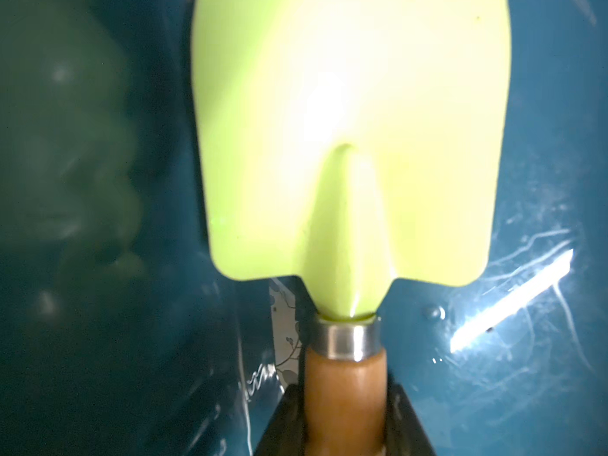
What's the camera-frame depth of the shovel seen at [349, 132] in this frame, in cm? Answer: 6.5 cm.
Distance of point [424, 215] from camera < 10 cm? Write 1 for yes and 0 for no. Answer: 1
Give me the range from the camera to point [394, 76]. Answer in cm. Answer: 6.2 cm.
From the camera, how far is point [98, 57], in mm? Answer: 67 mm.
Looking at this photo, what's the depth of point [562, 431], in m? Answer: 0.084 m.
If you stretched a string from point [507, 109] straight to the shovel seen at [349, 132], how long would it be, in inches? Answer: 1.6 in.
